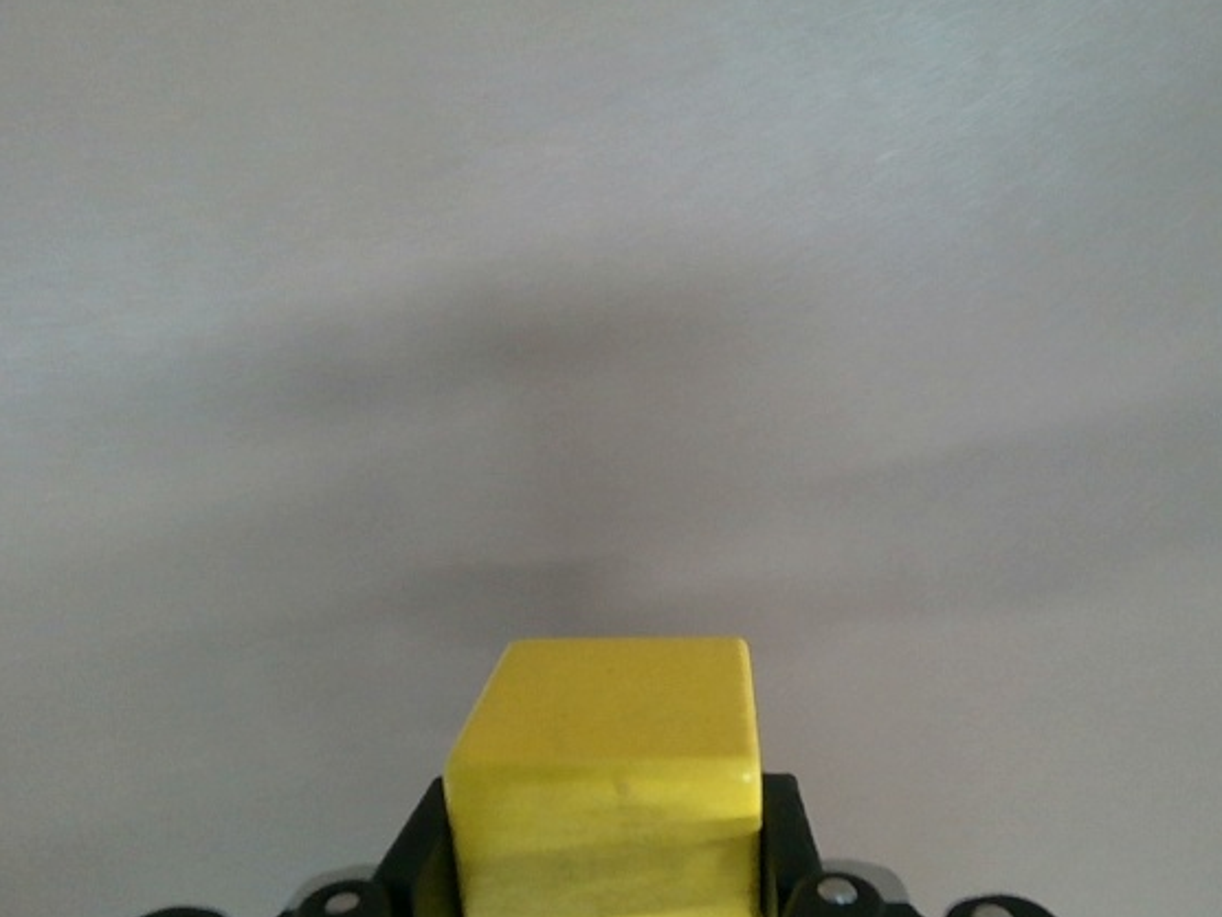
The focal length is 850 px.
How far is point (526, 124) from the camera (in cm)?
23.4
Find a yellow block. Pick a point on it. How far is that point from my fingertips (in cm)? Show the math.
Where the fingertips would meet: pixel (613, 814), depth ≈ 16.4 cm
Yellow block: pixel (603, 777), depth ≈ 12.5 cm
Forward = object depth - fingertip depth = 12.5 - 16.4 = -3.9 cm
Right of the fingertips ≈ 0.1 cm
Down from the fingertips ≈ -2.0 cm
Distance = √(forward² + right² + down²) = √((-3.9)² + 0.1² + (-2.0)²) = 4.4 cm
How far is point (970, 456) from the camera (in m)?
0.257
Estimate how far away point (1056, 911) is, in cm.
31.0
